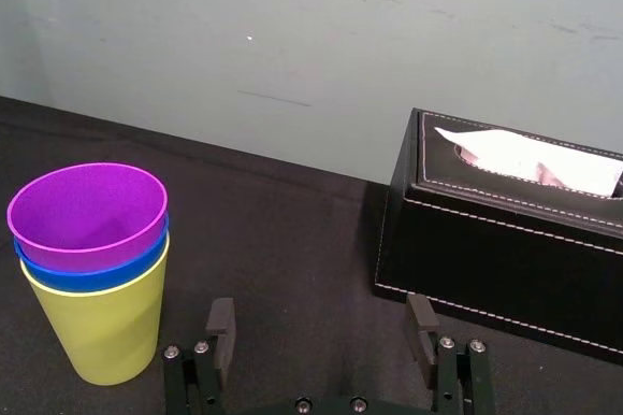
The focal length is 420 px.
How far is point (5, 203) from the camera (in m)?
0.330
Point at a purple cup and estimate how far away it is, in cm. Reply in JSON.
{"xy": [87, 217], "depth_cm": 21.6}
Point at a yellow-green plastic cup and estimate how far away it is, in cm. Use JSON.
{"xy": [106, 328], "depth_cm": 18.9}
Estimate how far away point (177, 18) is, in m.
0.663
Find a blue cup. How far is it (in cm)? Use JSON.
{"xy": [99, 280], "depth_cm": 16.9}
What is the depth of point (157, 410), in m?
0.216
